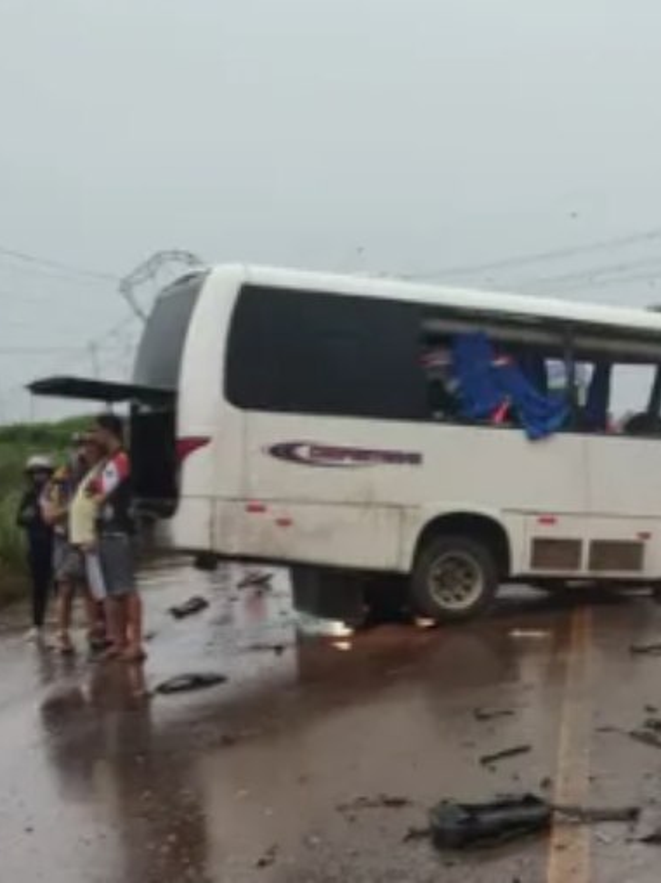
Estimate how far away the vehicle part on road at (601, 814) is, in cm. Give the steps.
Edges: (553, 813), (641, 815)
True size ~ 37.8 cm
Size in pixels = sqrt((641 - 553)**2 + (815 - 813)**2) = 88 px
Focal length ~ 1480 px
Depth = focal length * true size / size in pixels = 1480 * 37.8 / 88 = 635.7 cm
